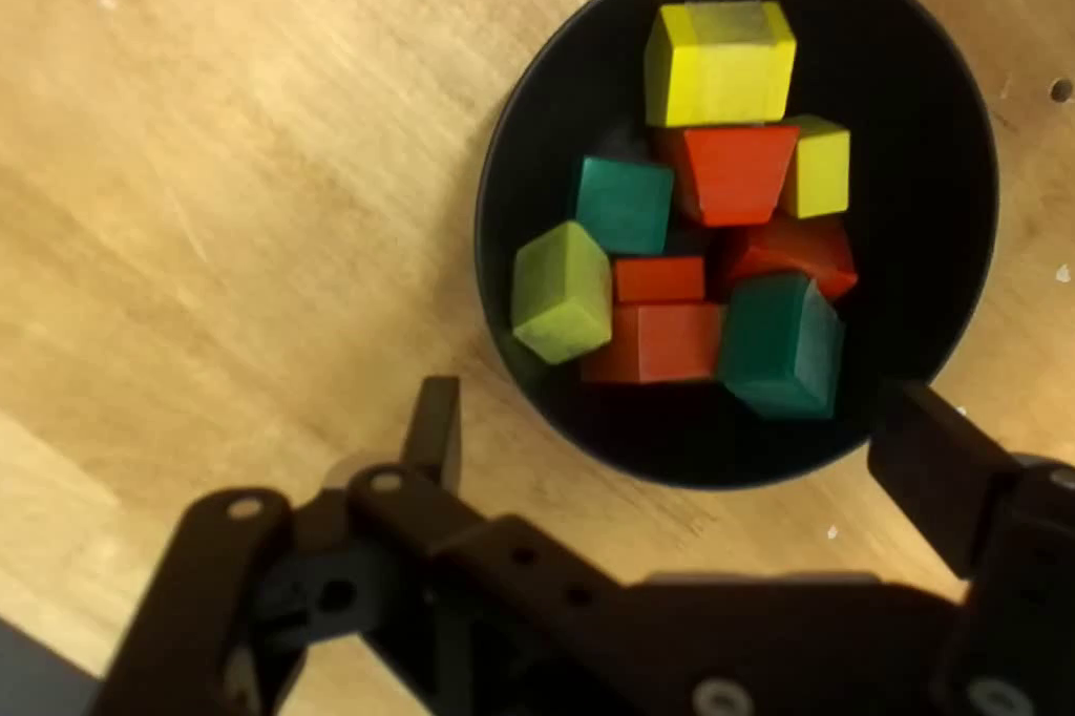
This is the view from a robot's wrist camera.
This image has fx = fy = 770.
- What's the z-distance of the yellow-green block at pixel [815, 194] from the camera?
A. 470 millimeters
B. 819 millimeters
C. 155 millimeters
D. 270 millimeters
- D.
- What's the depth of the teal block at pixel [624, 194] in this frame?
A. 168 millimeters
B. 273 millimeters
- B.
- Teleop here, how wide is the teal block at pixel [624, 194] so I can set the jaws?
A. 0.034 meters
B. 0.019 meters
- A.
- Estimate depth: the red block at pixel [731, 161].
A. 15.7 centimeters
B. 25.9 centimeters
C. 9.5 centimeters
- B.
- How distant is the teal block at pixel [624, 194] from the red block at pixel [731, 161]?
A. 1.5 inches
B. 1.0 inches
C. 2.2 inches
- A.
